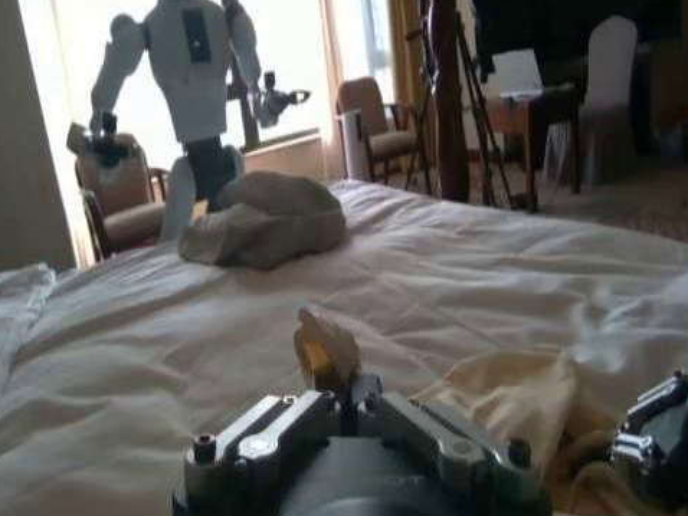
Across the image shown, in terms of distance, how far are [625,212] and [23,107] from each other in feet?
12.29

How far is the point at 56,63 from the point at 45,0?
1.189 ft

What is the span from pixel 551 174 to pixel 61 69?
4.07 metres

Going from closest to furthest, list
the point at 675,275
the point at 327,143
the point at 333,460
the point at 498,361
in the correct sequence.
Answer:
the point at 333,460
the point at 498,361
the point at 675,275
the point at 327,143

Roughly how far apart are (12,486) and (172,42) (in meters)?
1.31

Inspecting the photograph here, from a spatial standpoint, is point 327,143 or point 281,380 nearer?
point 281,380

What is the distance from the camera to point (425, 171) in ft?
13.98

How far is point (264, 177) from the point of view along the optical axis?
132.0 cm

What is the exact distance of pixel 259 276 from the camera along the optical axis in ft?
3.31

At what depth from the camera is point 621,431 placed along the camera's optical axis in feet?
1.26

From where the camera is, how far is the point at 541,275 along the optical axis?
29.84 inches

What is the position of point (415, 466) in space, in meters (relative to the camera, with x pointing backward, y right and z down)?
(-0.129, 0.019, 0.042)

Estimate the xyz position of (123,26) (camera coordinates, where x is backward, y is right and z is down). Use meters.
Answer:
(-1.529, -0.755, -0.594)

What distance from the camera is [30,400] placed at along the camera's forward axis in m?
0.66

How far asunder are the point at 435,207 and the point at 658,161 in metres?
3.60

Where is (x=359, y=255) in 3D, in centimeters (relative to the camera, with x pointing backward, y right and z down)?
(-95.7, 3.0, -0.6)

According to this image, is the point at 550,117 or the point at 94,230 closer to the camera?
the point at 94,230

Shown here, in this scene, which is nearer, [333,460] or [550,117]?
[333,460]

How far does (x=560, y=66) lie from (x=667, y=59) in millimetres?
785

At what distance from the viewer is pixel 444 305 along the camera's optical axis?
0.71 meters

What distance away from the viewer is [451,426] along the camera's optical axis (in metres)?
0.14

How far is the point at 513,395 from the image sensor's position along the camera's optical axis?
47.2cm

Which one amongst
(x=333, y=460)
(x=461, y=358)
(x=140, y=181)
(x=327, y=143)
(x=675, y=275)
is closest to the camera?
(x=333, y=460)
